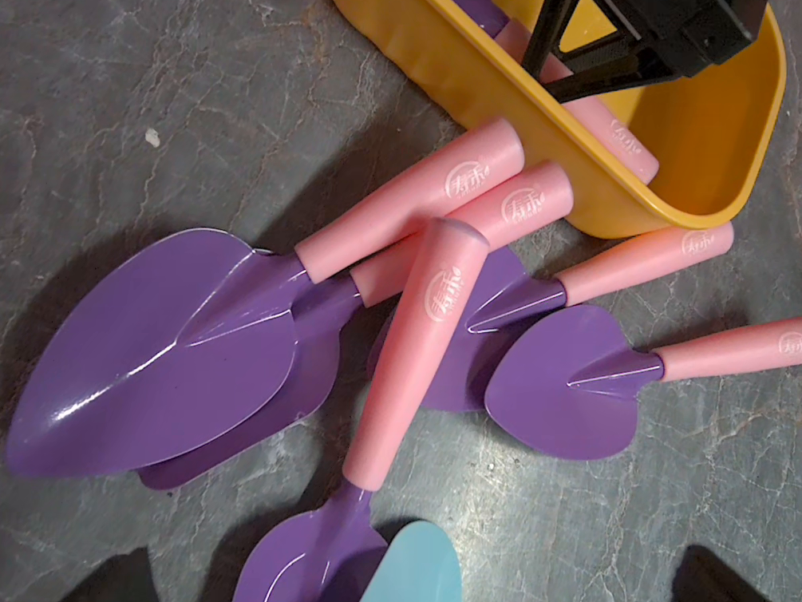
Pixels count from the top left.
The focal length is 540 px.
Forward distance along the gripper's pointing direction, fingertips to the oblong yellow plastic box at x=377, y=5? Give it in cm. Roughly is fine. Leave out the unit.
20
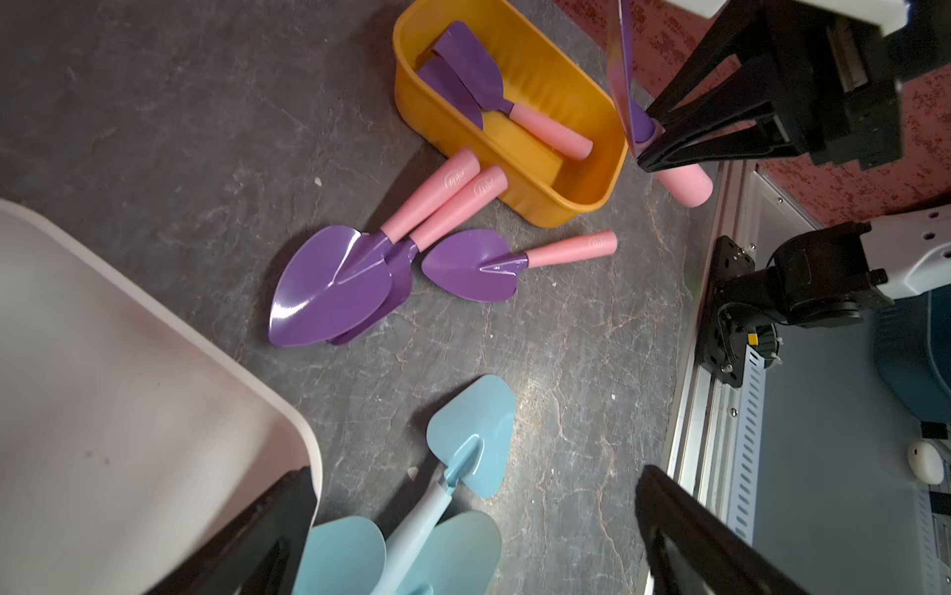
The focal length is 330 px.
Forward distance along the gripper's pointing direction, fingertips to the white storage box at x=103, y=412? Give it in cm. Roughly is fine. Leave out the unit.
9
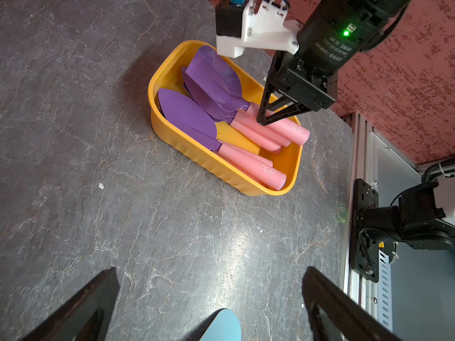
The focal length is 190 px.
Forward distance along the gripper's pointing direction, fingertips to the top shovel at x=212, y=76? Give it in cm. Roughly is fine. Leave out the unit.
25
